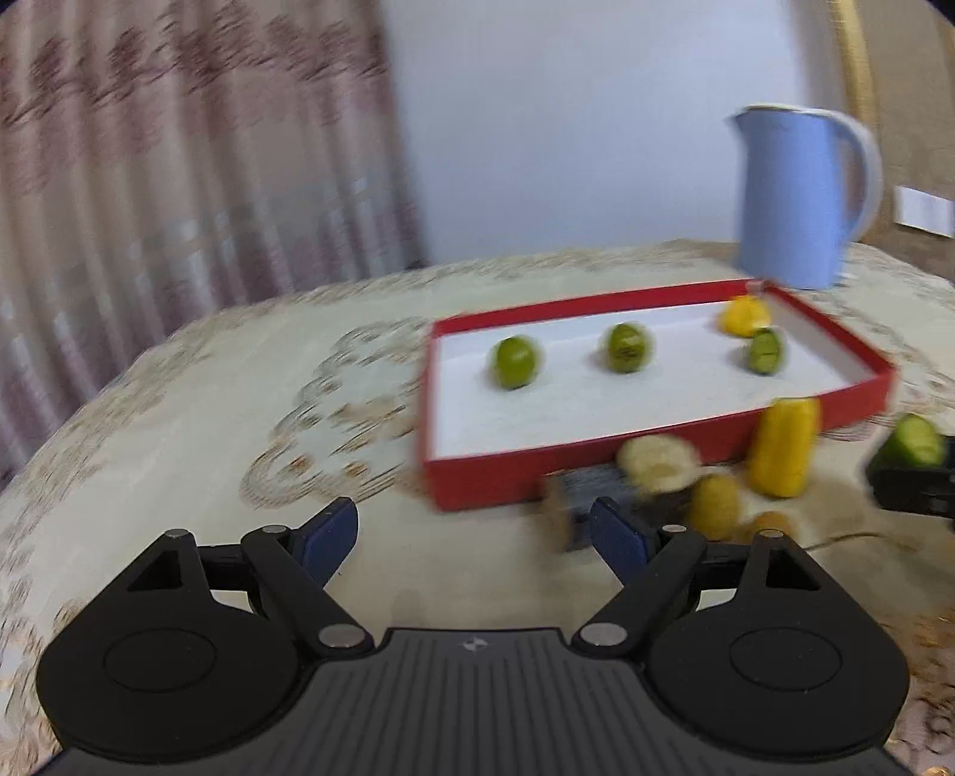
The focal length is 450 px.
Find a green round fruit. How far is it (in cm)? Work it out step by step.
Location: (628, 346)
Opposite edges: (629, 323), (629, 372)
Apparent size = 372 - 323 = 49 px
Physical size ≈ 3.4 cm
Depth = focal length × physical size / apparent size = 450 × 3.4 / 49 = 31.2 cm
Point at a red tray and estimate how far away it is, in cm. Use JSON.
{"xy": [505, 473], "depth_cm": 20.4}
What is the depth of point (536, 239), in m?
1.27
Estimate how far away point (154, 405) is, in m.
0.39
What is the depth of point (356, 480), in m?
0.25
